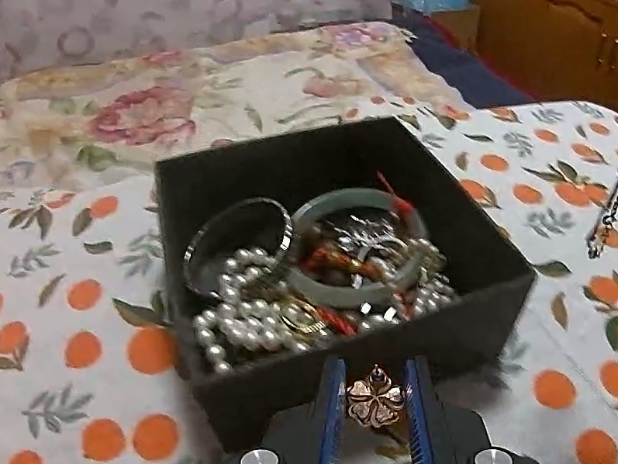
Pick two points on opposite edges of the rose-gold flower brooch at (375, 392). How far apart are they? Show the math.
True size ~ 1.8 cm
Edge pixels: (375, 368), (375, 431)
Size in the image = 431 - 368 = 63 px
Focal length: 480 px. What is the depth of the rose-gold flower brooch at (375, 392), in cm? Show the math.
Distance = focal length * true size / size in the image = 480 * 1.8 / 63 = 13.7 cm
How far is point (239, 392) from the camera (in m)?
0.140
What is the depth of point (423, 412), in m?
0.095
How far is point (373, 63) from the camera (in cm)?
116.6
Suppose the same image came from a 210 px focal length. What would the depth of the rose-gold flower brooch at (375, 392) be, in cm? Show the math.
Distance = focal length * true size / size in the image = 210 * 1.8 / 63 = 6.0 cm
